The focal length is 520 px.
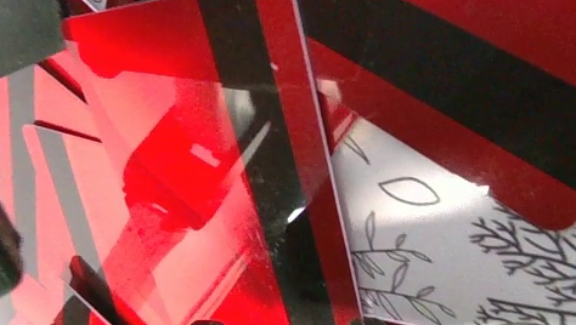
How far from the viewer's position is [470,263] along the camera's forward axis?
75 mm

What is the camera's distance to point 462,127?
2.64 inches

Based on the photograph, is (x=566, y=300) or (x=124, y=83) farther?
(x=124, y=83)

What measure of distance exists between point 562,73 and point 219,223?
68 mm

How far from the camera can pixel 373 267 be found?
0.288 ft

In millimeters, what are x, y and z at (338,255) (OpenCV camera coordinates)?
(8, 16, 89)

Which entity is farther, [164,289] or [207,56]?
[164,289]

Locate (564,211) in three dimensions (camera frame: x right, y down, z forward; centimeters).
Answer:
(3.3, 0.6, 6.3)

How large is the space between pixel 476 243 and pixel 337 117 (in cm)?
2.7

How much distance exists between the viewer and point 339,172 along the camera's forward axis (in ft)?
0.27

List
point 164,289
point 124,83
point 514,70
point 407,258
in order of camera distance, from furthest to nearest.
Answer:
point 164,289 > point 124,83 > point 407,258 > point 514,70

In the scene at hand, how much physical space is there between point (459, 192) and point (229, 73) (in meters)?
0.04

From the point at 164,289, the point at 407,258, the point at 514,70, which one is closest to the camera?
the point at 514,70

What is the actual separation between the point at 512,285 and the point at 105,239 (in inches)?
3.96

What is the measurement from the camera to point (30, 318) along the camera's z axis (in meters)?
0.20

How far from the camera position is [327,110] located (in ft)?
0.26

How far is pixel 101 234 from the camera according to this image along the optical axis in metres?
0.14

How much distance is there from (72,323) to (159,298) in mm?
61

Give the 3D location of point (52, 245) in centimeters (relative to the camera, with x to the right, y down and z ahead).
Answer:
(-7.1, 2.5, 15.7)

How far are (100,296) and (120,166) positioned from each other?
5.5cm

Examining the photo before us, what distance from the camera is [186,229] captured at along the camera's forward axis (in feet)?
0.37

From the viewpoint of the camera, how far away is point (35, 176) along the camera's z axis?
144mm

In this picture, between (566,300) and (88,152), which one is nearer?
(566,300)
